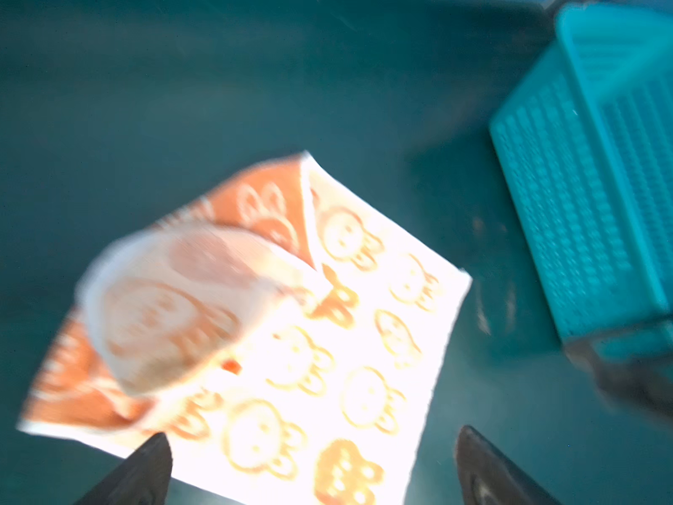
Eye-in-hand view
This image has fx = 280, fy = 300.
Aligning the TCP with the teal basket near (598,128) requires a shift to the right.
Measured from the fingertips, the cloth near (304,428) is 14.4 cm away.
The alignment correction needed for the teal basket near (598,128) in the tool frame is 24.1 cm right and 7.6 cm up.
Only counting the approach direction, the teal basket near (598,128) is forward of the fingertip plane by 19.2 cm.
